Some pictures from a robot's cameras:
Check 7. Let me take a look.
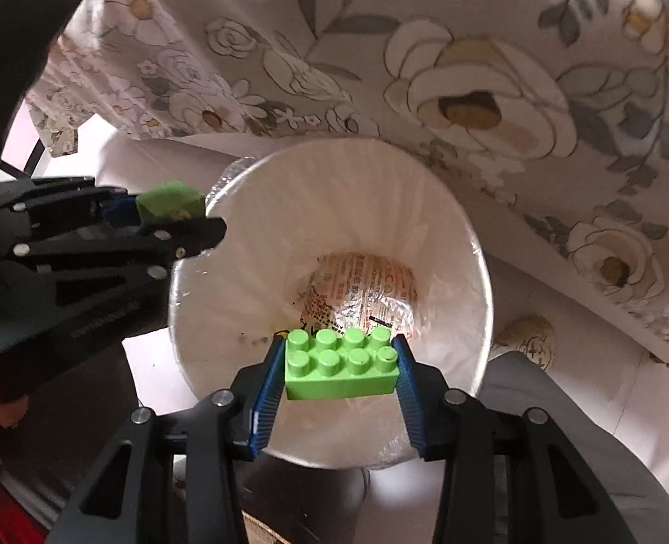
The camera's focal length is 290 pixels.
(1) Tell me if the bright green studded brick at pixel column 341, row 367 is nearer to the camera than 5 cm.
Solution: No
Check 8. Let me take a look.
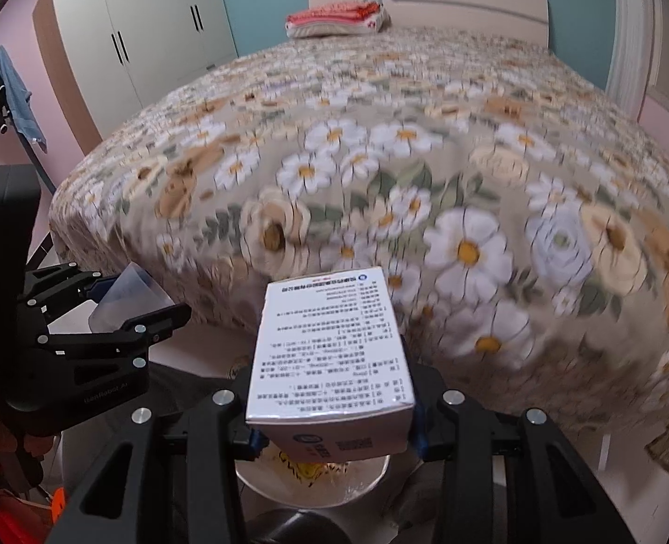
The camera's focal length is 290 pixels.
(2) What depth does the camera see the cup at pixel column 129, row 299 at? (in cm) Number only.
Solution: 16.1
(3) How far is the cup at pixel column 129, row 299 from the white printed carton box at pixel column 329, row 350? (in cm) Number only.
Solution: 16.4
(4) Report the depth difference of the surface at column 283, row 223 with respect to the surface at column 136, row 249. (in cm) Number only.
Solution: -9.1
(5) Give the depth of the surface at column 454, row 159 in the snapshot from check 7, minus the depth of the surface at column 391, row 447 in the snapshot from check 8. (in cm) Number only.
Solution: 7.1
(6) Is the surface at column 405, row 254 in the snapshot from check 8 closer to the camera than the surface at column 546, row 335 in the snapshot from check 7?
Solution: Yes
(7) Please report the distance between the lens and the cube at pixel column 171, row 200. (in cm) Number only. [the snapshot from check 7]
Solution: 12.5
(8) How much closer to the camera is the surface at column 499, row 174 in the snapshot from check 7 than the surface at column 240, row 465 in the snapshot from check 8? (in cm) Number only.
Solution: 20.1
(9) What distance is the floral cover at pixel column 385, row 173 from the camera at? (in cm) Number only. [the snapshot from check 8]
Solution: 24.7
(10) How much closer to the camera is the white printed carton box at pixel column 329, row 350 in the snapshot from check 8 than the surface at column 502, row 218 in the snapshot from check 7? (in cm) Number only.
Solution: 11.7
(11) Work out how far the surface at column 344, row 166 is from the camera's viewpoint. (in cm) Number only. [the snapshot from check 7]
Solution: 23.0
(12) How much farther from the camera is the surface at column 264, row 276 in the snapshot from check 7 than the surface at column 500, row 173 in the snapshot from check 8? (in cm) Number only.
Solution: 8.2
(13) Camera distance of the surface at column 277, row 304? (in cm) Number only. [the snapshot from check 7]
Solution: 34.1
